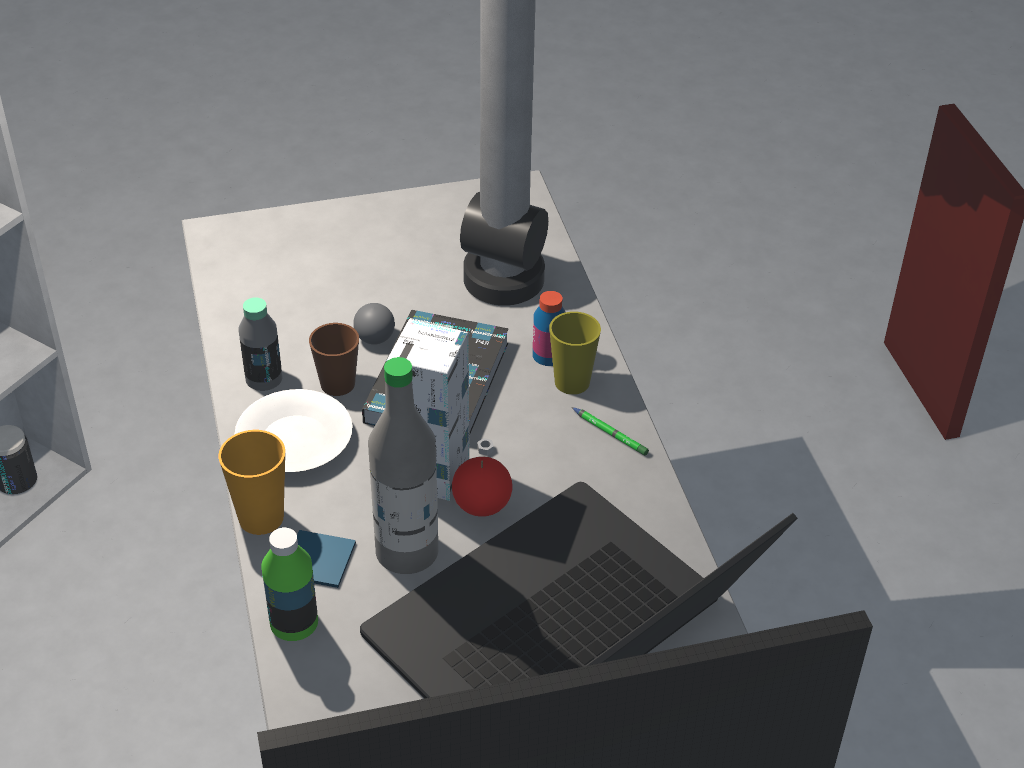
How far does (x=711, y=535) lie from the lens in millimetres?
3088

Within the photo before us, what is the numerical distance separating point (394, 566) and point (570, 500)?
9.33 inches

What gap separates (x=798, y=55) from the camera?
435.7cm

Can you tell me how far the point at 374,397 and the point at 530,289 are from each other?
0.306 m

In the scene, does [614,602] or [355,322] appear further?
[355,322]

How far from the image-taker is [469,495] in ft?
6.275

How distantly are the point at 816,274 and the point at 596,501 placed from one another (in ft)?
6.092

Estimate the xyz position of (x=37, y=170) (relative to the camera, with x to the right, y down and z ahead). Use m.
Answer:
(-1.172, -0.527, 3.925)

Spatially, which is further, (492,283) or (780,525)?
(492,283)

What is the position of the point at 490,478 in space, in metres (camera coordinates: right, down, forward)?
(-0.026, 0.114, 1.913)

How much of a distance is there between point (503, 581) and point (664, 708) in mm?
406

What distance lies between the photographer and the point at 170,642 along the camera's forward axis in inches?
113.54

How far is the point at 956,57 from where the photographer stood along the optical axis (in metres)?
4.360

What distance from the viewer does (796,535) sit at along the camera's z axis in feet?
10.140

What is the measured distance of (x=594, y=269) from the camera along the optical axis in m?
3.674

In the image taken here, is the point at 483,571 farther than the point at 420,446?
Yes

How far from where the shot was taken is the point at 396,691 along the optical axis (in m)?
1.765

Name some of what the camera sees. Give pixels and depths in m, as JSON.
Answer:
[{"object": "pen", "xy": [611, 431], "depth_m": 2.053}]
